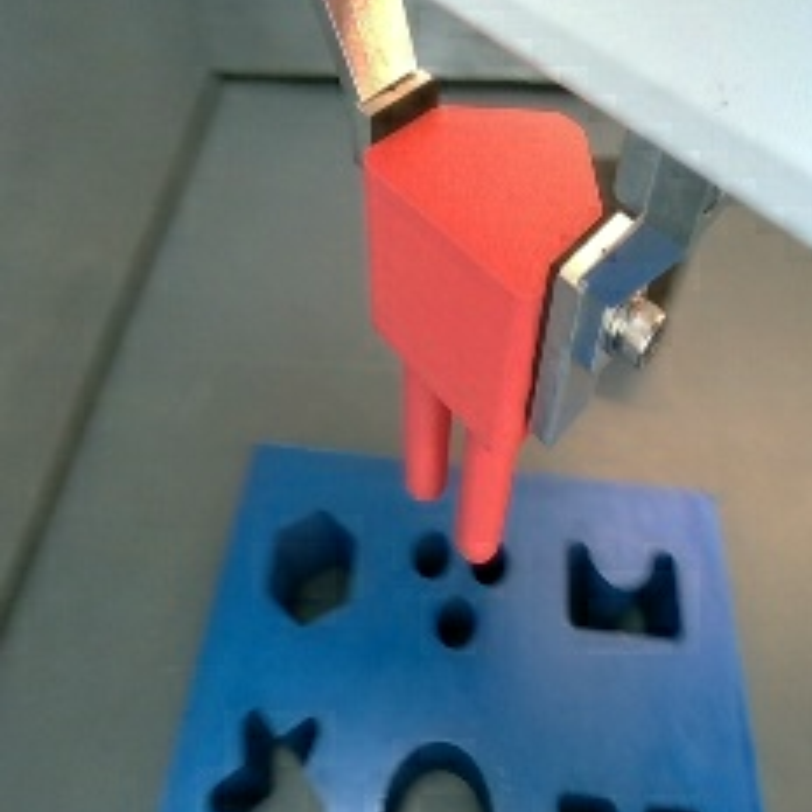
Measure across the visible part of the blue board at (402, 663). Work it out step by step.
Real size ≈ 22.7 cm
Opposite edges: (201, 663), (736, 663)
Size in pixels = 736 − 201 = 535 px
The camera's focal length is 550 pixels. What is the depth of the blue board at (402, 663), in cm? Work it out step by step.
Distance = focal length × real size / size in pixels = 550 × 22.7 / 535 = 23.3 cm
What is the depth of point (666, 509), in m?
0.261
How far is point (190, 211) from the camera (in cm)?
43.1
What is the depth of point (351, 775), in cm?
21.2
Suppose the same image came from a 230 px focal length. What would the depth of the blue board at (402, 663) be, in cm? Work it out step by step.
Distance = focal length × real size / size in pixels = 230 × 22.7 / 535 = 9.8 cm
